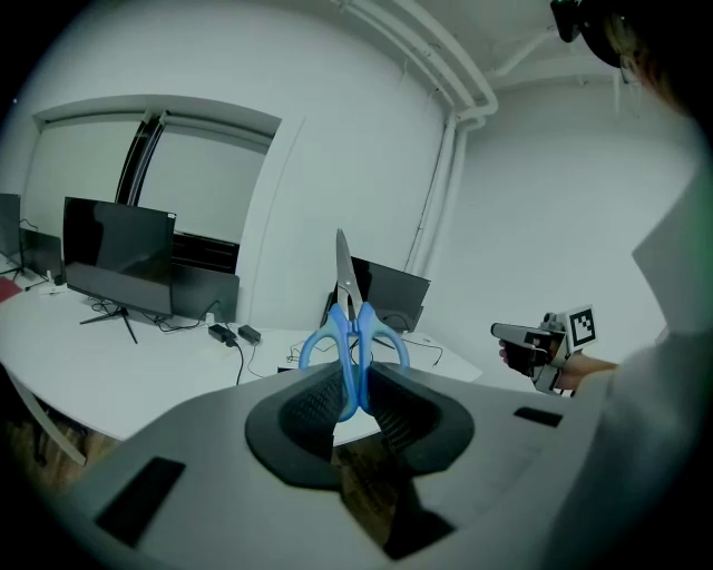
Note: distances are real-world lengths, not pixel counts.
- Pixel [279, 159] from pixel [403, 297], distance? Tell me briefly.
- Roughly 97.9 cm in a straight line.
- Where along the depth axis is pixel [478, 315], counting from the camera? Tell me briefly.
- Looks like 109.6 cm.
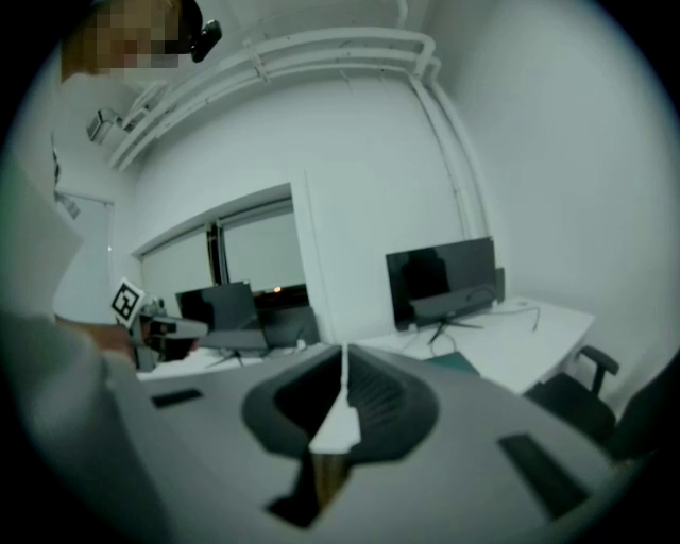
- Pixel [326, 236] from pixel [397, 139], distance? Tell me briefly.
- Roughly 87.4 cm in a straight line.
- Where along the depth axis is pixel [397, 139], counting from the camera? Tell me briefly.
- Looks like 93.2 cm.
